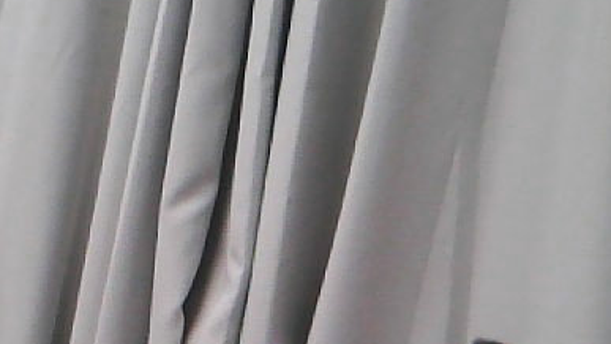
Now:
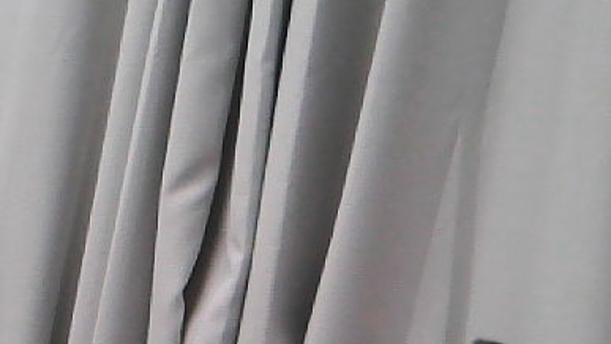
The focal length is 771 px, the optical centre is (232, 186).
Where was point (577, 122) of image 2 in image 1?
[573, 134]
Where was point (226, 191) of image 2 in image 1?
[226, 205]
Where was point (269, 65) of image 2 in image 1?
[268, 80]
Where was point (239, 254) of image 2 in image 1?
[239, 268]
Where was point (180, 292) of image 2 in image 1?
[180, 305]
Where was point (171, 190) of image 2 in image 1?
[170, 204]
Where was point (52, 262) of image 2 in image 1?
[52, 277]
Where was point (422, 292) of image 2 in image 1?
[422, 305]
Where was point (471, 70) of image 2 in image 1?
[468, 83]
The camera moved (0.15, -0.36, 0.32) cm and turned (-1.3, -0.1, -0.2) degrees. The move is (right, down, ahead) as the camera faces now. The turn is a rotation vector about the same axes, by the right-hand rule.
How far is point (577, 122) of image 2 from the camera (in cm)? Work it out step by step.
In image 1: (573, 134)
Lens distortion: small
Corrected for the turn = (573, 134) rotated by (1.3, 0.1, 0.2) degrees = (575, 118)
Disparity in y = 118 - 122 = -4 px, too small to triangulate
Depth by eye ~ 56.5 cm
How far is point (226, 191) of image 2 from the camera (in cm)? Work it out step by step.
In image 1: (226, 205)
Lens distortion: small
Corrected for the turn = (226, 205) rotated by (1.3, 0.1, 0.2) degrees = (227, 187)
Disparity in y = 187 - 191 = -4 px, too small to triangulate
Depth by eye ~ 67.7 cm
